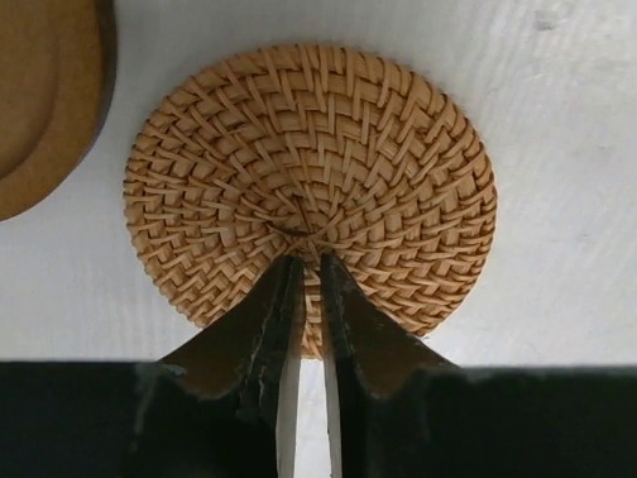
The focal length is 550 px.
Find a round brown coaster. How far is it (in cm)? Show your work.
Pixel: (307, 153)
Edge pixels: (125, 180), (494, 195)
Size in pixels = √((494 - 125)² + (195 - 180)²) = 369 px
Physical size ≈ 9.6 cm
Distance from the camera = focal length × physical size / size in pixels = 550 × 9.6 / 369 = 14.3 cm
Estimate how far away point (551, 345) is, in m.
0.171
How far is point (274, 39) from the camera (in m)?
0.129
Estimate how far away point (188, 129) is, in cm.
13.7
